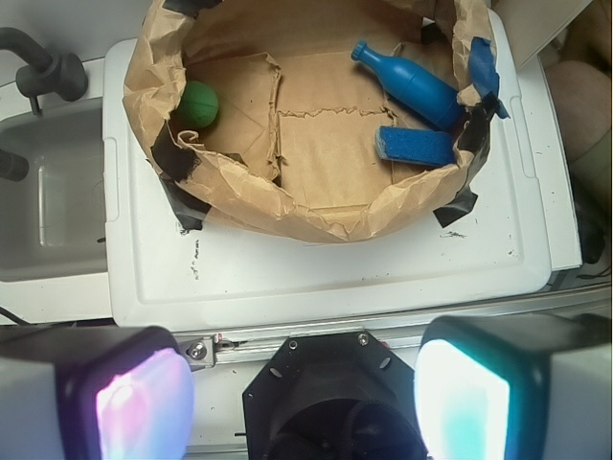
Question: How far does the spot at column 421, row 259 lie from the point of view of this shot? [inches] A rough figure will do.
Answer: 11 inches

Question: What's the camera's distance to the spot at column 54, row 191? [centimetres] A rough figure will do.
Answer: 40 centimetres

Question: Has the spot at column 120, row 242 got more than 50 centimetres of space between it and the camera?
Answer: No

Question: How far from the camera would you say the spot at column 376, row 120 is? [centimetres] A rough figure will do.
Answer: 29 centimetres

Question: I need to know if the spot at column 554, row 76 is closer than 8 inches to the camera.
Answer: No

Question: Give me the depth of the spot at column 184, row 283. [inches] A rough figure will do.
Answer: 12 inches

